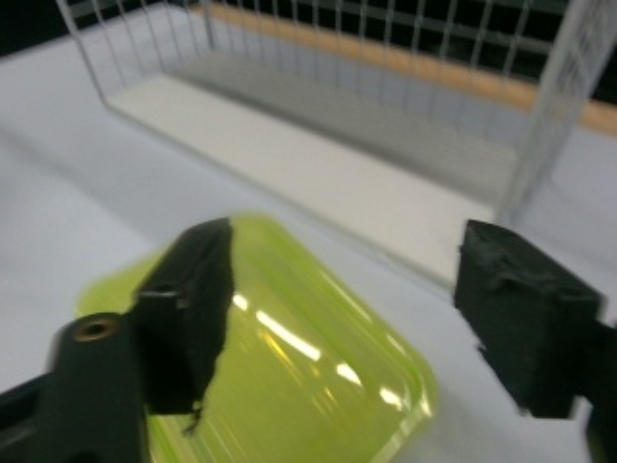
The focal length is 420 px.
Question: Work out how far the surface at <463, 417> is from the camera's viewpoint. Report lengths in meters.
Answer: 0.209 m

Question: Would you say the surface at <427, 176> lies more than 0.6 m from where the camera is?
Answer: no

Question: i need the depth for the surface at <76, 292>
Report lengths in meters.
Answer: 0.272 m

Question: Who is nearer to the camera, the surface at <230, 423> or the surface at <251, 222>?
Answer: the surface at <230, 423>

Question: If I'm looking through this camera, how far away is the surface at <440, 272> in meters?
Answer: 0.256 m

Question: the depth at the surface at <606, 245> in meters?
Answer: 0.282 m

